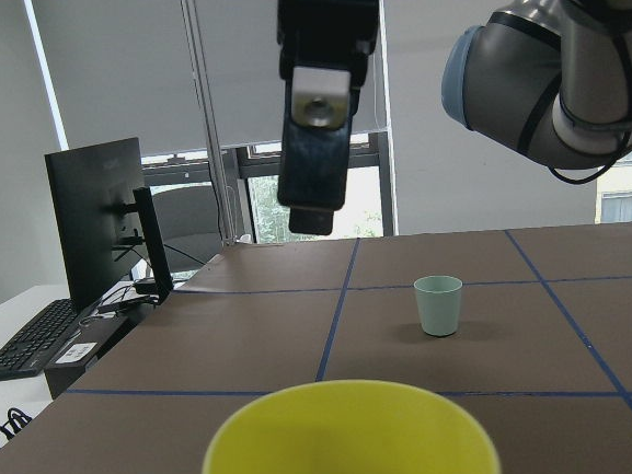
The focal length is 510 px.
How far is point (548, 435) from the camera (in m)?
0.588
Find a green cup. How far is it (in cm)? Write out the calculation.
Position in the image: (437, 293)
Edge pixels: (438, 276), (438, 335)
Size in pixels = 335 - 276 = 59 px
Actual size ≈ 10.3 cm
Distance from the camera = focal length * actual size / size in pixels = 510 * 10.3 / 59 = 89.0 cm
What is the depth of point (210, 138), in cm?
142.6
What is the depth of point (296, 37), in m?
0.162
